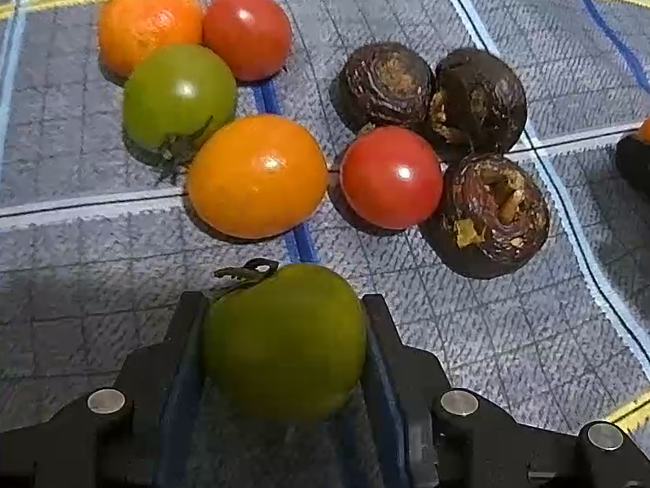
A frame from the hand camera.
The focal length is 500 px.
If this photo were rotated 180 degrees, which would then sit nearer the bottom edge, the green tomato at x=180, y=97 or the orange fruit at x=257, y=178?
The green tomato
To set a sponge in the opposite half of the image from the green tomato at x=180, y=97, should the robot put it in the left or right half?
Right
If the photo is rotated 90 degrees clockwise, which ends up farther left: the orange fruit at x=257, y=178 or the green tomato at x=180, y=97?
The orange fruit
